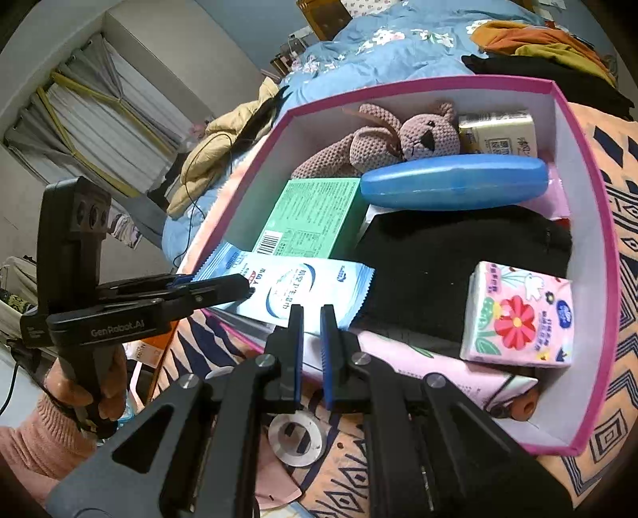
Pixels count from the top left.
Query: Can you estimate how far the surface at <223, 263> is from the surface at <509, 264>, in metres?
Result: Estimated: 0.210 m.
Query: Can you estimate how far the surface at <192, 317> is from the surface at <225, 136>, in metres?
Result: Estimated: 0.645 m.
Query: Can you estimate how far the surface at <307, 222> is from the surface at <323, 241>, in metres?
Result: Estimated: 0.028 m.
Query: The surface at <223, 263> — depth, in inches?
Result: Somewhere near 7.6 in.
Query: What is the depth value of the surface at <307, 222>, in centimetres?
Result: Maybe 20.3 cm.
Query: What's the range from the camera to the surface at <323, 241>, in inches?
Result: The surface at <323, 241> sits about 7.3 in away.
